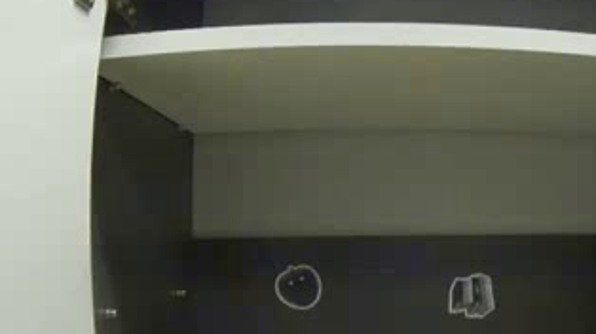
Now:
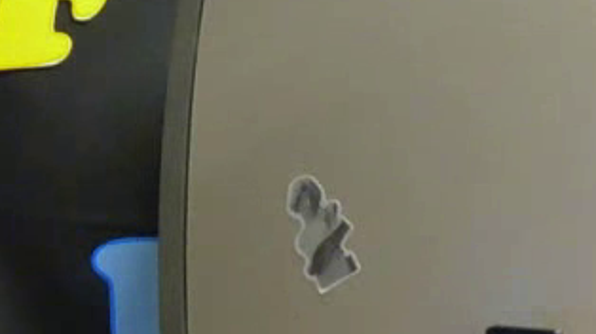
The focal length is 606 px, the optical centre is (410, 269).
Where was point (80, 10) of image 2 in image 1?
out of view
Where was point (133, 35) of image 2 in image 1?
out of view
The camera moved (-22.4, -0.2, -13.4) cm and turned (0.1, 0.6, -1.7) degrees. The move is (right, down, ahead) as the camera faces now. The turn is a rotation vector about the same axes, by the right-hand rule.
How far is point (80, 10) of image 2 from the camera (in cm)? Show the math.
In image 1: out of view, so can't triangulate
Estimated depth ≈ 74.9 cm
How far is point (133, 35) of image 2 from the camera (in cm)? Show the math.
In image 1: out of view, so can't triangulate
Estimated depth ≈ 79.5 cm
